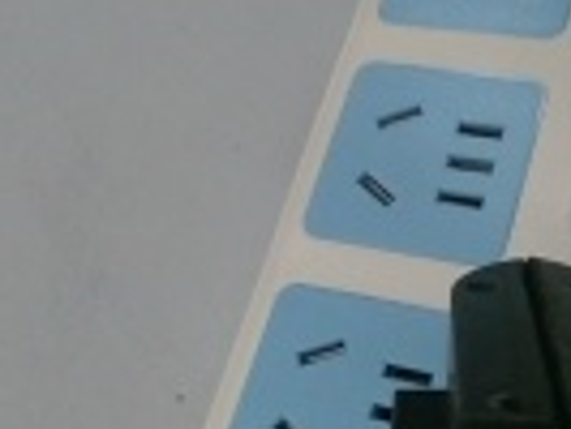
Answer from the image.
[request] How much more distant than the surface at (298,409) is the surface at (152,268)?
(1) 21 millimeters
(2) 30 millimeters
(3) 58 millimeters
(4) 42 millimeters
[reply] (3) 58 millimeters
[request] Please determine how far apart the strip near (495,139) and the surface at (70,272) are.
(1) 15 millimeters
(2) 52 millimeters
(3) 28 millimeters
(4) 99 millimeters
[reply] (4) 99 millimeters
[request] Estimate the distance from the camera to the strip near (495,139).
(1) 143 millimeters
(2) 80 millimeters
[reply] (1) 143 millimeters
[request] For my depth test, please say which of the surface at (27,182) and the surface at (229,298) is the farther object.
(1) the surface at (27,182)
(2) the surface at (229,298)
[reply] (1) the surface at (27,182)
